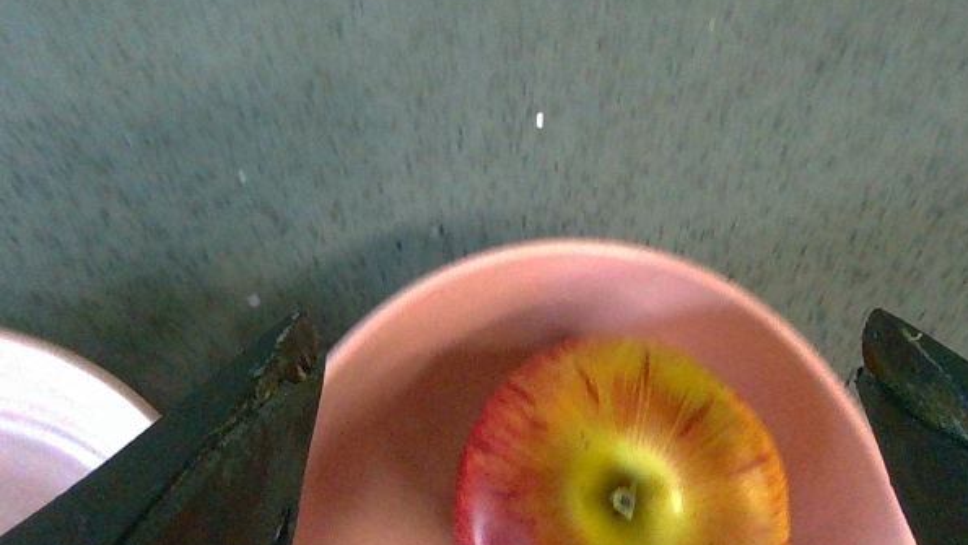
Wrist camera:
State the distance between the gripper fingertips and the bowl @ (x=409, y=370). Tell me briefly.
roughly 0.068 m

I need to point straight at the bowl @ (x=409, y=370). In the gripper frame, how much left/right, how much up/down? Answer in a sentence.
You'd move 0.035 m to the left and 0.047 m down.

